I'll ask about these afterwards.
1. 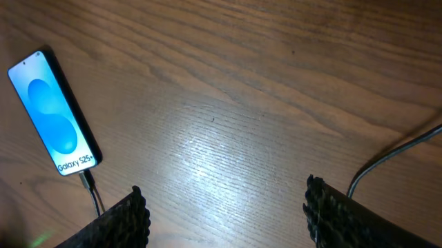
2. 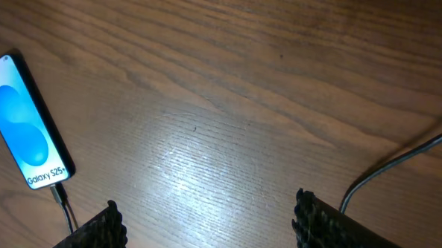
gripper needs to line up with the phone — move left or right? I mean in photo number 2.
left
